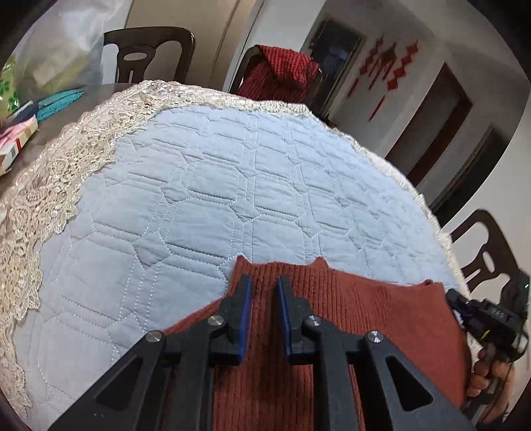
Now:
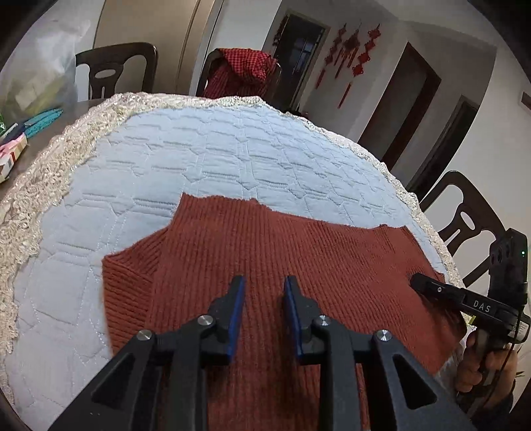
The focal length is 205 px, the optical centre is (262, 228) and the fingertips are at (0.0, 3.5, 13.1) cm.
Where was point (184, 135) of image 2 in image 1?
[228, 146]
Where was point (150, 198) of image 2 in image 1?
[189, 244]
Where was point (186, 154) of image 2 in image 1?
[233, 175]
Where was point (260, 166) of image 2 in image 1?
[318, 201]
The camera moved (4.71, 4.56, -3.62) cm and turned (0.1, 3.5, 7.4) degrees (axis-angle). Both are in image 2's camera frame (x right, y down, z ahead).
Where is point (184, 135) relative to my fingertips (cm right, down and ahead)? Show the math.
Same point in image 1: (228, 146)
Lens distortion: too large to triangulate
Depth ≈ 26.4 cm
Right of the camera ≈ -11.5 cm
Down from the camera ≈ -13.6 cm
From the fingertips = (right, down, depth) − fingertips = (-11.5, -13.6, 26.4) − (0.0, 3.5, 13.1) = (-11.5, -17.1, 13.3) cm
Would the fingertips close on that exact spot? no
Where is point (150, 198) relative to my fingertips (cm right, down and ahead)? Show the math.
Same point in image 1: (189, 244)
Lens distortion: too large to triangulate
Depth ≈ 16.8 cm
Right of the camera ≈ -10.3 cm
Down from the camera ≈ -2.8 cm
From the fingertips = (right, down, depth) − fingertips = (-10.3, -2.8, 16.8) − (0.0, 3.5, 13.1) = (-10.3, -6.3, 3.7) cm
Would the fingertips close on that exact spot? no
